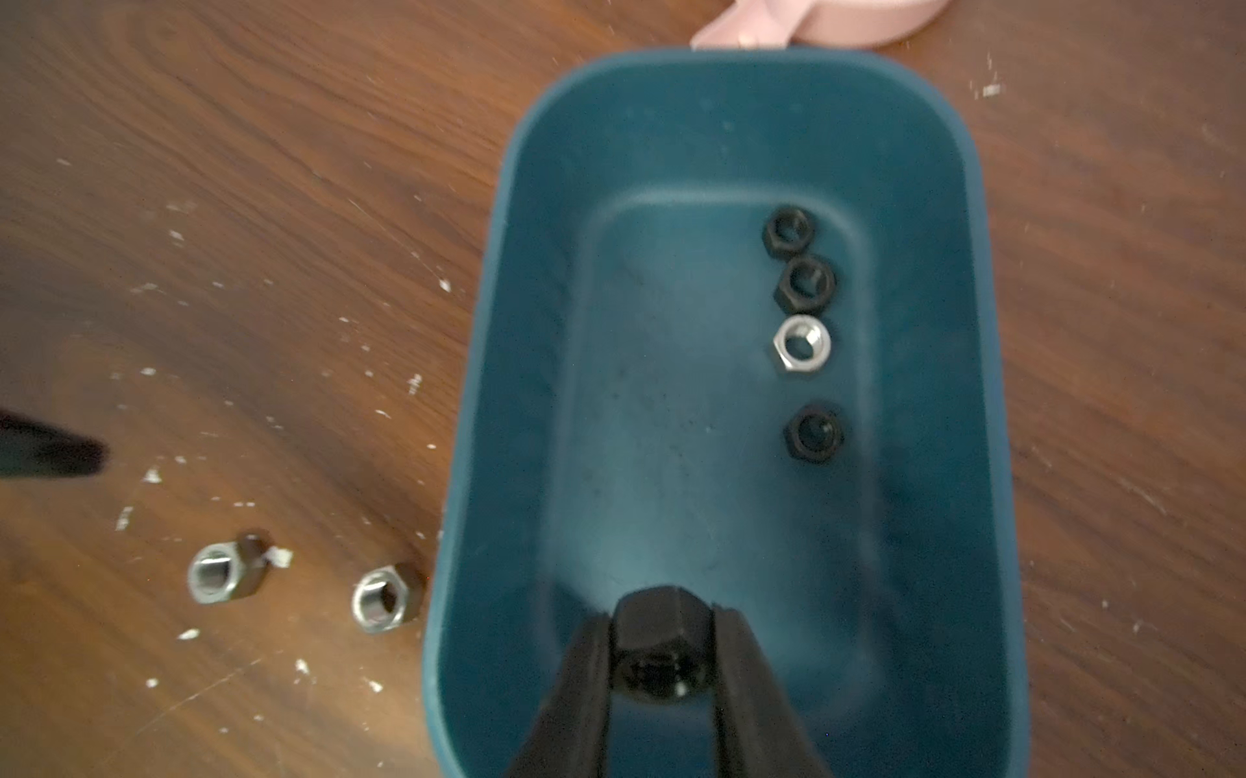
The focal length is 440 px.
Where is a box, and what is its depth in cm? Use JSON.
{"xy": [472, 377], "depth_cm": 14.8}
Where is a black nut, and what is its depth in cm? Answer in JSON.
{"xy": [663, 617], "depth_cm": 8.5}
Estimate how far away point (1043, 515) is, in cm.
18.0
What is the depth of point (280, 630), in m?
0.197
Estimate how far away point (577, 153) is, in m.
0.193
